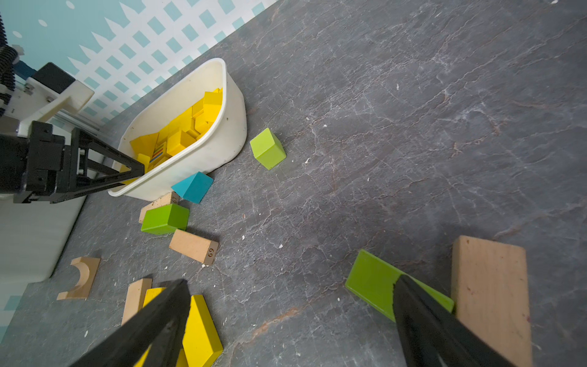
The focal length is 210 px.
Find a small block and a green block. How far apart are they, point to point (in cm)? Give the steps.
Small block: pixel (200, 249), depth ≈ 25.0 cm
Green block: pixel (267, 149), depth ≈ 24.1 cm
Offset across the image ≈ 13.9 cm
Depth offset = 25.0 - 24.1 = 0.9 cm
Distance = √(offset across the image² + depth offset²) = √(13.9² + 0.9²) = 13.9 cm
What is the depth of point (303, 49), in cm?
33.8
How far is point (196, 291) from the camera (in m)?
0.25
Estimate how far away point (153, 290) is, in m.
0.26
